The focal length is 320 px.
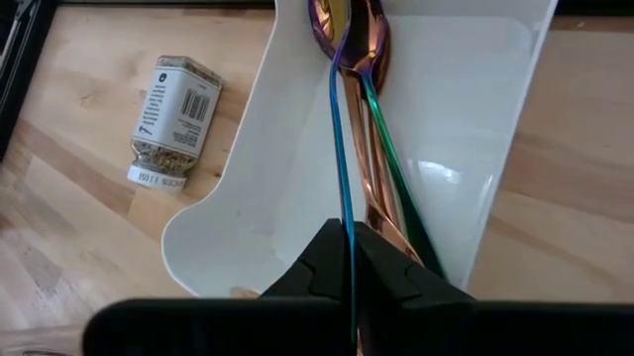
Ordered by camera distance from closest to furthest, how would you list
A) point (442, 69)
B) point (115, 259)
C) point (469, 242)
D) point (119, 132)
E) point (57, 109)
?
point (469, 242) → point (442, 69) → point (115, 259) → point (119, 132) → point (57, 109)

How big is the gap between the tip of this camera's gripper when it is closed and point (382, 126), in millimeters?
86

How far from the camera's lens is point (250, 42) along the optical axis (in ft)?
0.912

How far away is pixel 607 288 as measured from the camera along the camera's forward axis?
13.9 cm

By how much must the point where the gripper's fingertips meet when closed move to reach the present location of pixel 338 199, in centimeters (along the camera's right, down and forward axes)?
(0.3, -0.7, 9.4)

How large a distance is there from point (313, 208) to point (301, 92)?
0.077m

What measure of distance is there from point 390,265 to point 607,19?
0.180 metres

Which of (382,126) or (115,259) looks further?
(115,259)

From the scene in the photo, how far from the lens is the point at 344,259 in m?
0.076

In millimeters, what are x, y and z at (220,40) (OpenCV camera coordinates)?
(-90, -131, 299)

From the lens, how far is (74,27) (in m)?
0.471

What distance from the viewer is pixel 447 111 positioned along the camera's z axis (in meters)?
0.181

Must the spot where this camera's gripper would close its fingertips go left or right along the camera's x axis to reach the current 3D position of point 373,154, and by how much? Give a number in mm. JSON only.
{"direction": "right", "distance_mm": 20}

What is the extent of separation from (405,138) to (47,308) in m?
0.437

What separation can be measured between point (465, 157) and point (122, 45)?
1.355 feet

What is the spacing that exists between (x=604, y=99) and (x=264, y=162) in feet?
0.593

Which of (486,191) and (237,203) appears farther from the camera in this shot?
(237,203)

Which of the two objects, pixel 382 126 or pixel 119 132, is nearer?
pixel 382 126

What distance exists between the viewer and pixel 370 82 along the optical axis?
18.2 centimetres

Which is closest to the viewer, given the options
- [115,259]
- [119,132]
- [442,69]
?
[442,69]

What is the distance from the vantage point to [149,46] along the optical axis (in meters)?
0.359

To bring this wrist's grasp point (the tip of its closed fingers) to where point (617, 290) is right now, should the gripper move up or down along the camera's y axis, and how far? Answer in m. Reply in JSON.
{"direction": "down", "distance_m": 0.029}

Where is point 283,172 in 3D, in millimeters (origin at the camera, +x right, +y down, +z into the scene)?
(-23, -5, 222)

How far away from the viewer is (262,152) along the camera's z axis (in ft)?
0.665

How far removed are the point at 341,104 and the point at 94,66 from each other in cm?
38.0

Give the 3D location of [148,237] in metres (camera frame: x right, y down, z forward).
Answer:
(-0.158, 0.054, 0.299)

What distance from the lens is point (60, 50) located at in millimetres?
480
